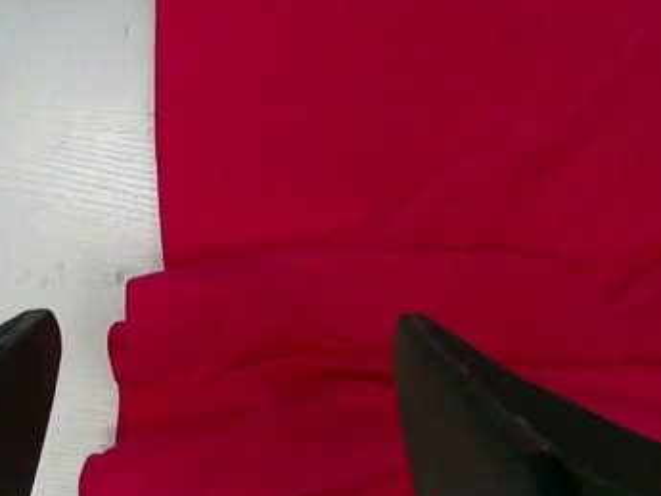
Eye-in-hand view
The side offset from the fingertips to the red cloth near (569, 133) works out to 157 mm to the right.
The axial distance from the jaws to the red cloth is 186 mm.
